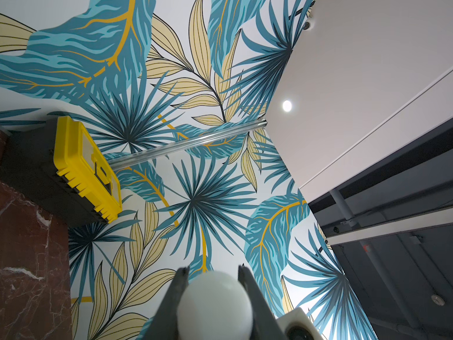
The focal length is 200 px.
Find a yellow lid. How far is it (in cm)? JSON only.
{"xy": [81, 163], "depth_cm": 51.8}
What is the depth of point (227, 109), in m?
0.880
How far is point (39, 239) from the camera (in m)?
0.550
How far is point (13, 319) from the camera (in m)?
0.416
